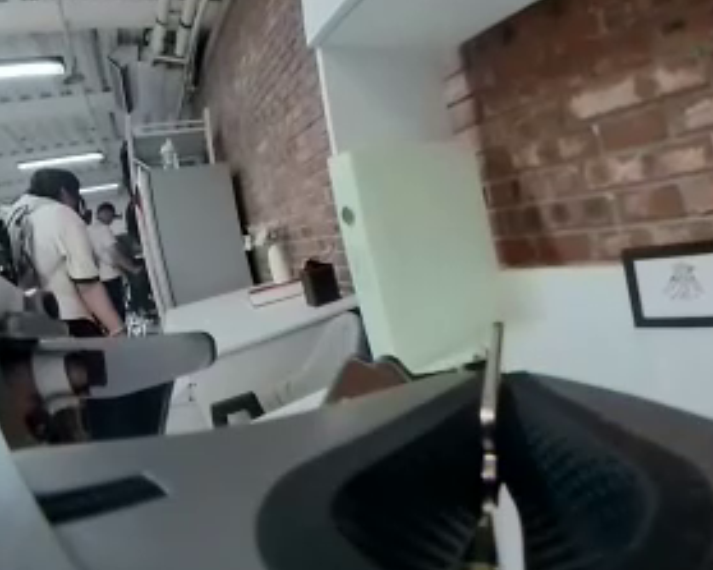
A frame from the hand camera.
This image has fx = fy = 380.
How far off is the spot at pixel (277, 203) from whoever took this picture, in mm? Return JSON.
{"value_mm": 1968}
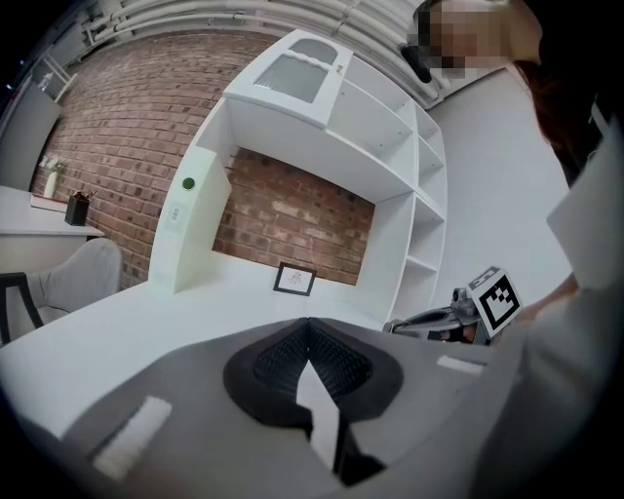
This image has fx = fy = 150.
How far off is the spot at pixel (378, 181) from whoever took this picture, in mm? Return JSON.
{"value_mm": 509}
